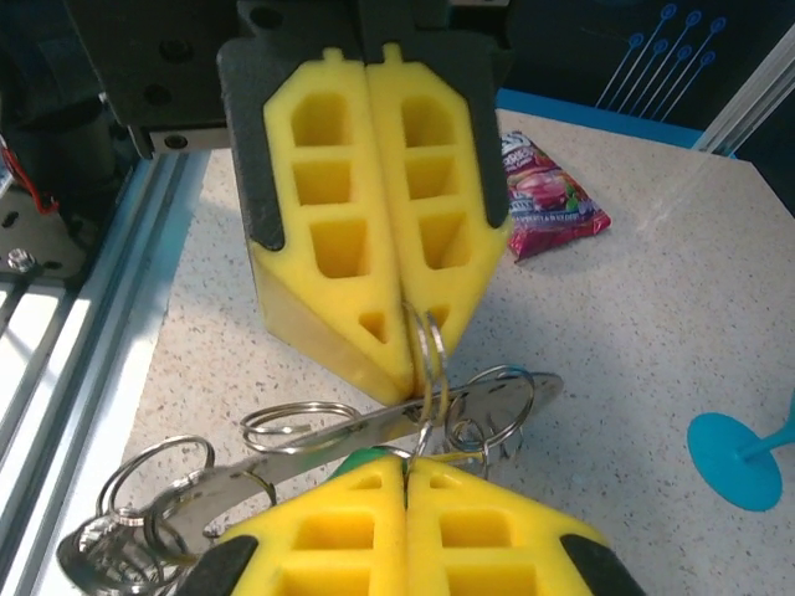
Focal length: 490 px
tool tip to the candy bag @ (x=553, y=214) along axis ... 37.3 cm
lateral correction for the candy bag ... right
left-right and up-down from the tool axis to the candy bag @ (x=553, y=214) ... right 14.0 cm and down 5.3 cm
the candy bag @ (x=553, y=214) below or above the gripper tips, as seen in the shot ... above
